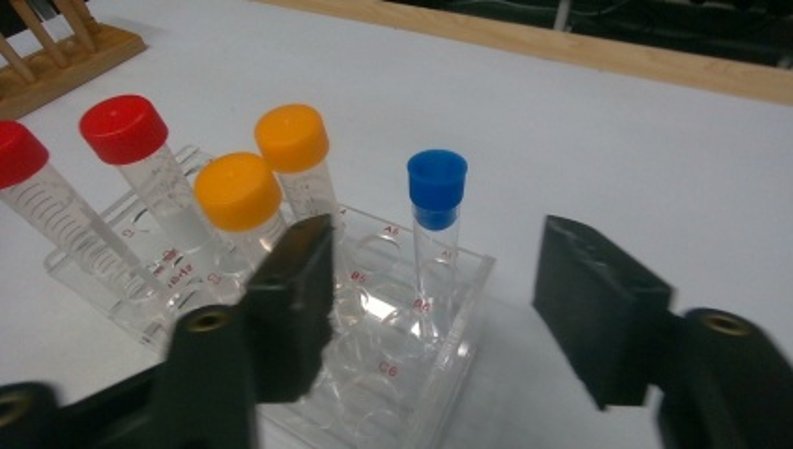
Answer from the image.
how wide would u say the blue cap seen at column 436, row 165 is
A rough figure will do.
14mm
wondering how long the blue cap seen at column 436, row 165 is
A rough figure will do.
22mm
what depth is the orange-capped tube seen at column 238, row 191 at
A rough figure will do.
104mm
